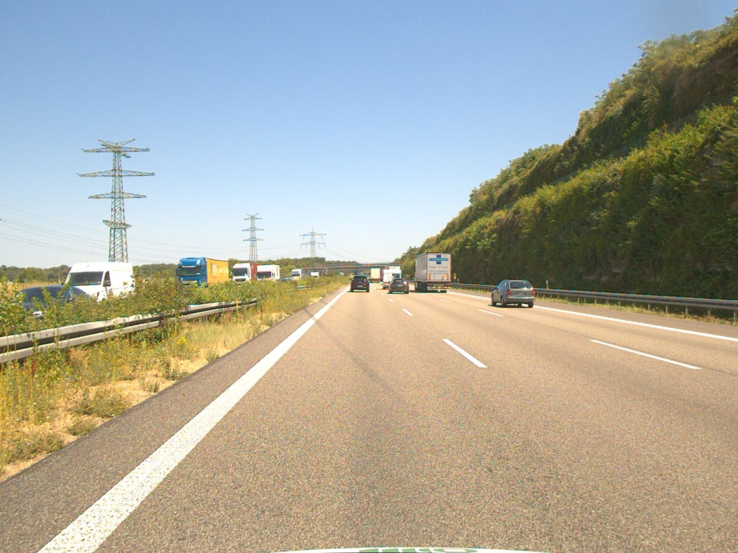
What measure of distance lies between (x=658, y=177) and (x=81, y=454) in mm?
41112

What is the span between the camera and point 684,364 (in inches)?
523

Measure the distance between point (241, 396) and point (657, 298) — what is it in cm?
2770

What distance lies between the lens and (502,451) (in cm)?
665

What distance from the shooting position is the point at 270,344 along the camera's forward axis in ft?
55.6

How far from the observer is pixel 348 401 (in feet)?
30.5

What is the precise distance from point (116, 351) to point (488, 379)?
5508mm

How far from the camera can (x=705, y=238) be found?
34.3 metres

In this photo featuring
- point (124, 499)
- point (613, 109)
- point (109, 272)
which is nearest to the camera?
point (124, 499)

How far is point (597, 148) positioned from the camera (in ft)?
240

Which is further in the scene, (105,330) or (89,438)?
(105,330)

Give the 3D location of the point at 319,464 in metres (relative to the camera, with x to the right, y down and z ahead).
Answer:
(-0.41, 1.48, 6.19)

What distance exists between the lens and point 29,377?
8.16 metres

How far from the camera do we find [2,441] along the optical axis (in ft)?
20.6

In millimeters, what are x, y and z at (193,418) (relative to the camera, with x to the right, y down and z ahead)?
(-1881, 1450, 8036)

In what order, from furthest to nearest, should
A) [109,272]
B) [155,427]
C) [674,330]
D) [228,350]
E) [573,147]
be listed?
[573,147], [109,272], [674,330], [228,350], [155,427]

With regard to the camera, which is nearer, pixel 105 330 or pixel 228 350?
pixel 105 330

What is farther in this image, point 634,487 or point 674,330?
point 674,330

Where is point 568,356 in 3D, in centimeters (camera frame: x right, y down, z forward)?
(392, 150, 1458)

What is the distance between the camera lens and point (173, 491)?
5457 mm

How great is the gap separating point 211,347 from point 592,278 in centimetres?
4092

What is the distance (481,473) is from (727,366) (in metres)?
9.06

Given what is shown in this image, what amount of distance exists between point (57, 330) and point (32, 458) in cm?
459
